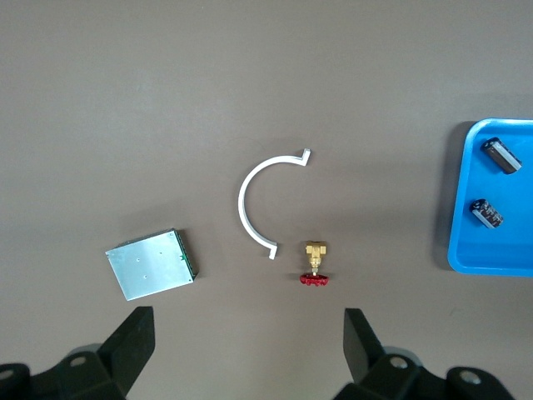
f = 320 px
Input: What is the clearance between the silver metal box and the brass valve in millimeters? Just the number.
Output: 199
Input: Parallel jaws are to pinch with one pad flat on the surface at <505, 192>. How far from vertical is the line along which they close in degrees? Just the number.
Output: 1
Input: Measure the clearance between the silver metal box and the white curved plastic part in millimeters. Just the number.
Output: 111
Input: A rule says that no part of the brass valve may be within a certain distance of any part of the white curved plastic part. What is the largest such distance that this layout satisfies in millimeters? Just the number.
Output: 52
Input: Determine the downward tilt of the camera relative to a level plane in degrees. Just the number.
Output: 79
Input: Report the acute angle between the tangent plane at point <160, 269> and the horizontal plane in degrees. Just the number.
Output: 1
